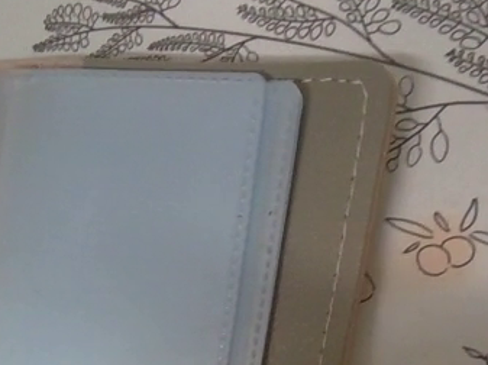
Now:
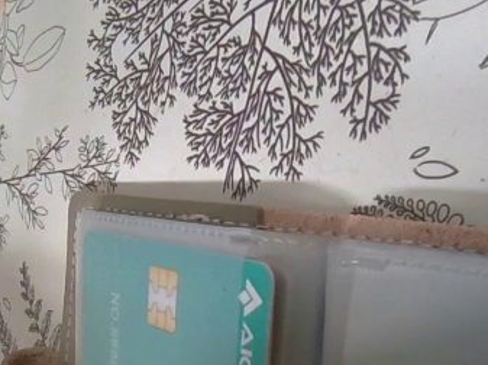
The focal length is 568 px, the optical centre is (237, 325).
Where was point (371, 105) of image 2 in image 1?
out of view
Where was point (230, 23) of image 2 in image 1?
out of view
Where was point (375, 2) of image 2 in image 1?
out of view
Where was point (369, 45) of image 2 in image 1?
out of view
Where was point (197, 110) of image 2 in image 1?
out of view
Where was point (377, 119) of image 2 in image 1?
out of view
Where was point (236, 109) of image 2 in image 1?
out of view
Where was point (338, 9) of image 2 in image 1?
out of view
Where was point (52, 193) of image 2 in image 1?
out of view
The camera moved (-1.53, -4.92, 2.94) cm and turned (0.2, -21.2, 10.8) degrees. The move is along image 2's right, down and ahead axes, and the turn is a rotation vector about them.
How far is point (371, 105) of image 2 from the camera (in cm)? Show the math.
Same point in image 1: out of view, so can't triangulate
Depth by eye ~ 8.5 cm
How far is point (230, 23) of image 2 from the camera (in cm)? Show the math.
Same point in image 1: out of view, so can't triangulate
Depth by eye ~ 10.2 cm
